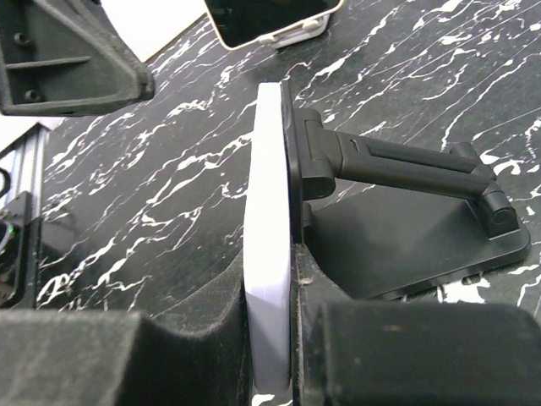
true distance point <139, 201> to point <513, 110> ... 31.5 centimetres
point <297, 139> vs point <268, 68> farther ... point <268, 68>
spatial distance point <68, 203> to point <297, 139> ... 38.1 centimetres
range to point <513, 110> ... 21.2 centimetres
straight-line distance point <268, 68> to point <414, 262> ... 28.0 centimetres
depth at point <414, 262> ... 17.9 centimetres
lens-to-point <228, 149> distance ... 33.7 centimetres
